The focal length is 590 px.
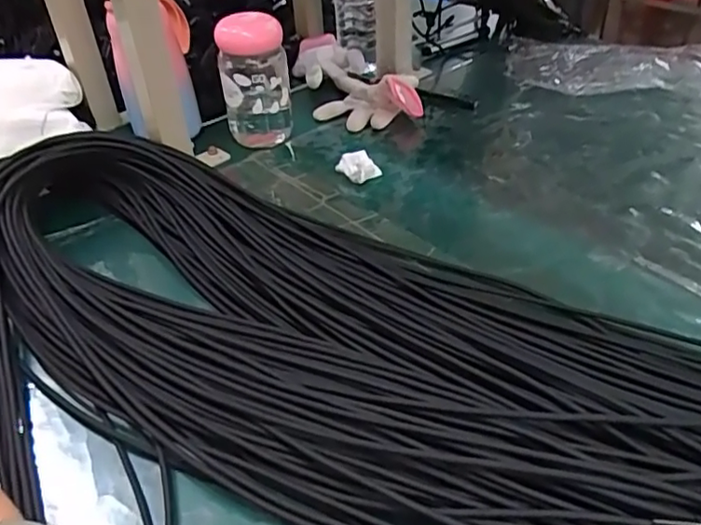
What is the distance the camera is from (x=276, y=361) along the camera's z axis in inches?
15.19

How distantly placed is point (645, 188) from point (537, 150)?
123mm

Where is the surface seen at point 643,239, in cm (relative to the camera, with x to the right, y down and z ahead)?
(25.9, -2.1, 51.8)

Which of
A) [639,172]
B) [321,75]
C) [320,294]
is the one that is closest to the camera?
[320,294]

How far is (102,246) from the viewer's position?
1.776ft

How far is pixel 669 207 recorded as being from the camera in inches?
21.86

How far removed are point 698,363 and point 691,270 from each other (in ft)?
0.394

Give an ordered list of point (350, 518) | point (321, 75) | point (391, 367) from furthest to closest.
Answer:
point (321, 75) → point (391, 367) → point (350, 518)

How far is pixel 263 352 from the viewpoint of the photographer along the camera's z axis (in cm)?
39.4

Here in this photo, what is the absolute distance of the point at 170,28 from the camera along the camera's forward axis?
0.614m

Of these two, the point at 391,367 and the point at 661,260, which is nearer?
the point at 391,367

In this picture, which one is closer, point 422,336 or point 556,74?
point 422,336

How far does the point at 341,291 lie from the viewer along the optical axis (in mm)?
433

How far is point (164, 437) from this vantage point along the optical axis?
0.359 metres

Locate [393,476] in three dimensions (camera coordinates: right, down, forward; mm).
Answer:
(23, 115, 320)

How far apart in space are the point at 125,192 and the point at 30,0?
1.606ft

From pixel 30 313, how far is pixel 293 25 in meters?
0.650

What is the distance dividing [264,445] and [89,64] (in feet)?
1.677

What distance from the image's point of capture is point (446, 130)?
2.346 ft

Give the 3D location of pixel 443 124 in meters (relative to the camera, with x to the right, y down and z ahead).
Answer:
(0.115, -0.170, 0.725)

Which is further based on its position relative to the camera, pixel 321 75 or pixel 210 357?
pixel 321 75

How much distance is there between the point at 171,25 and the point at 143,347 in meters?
0.369

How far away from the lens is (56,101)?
2.107ft
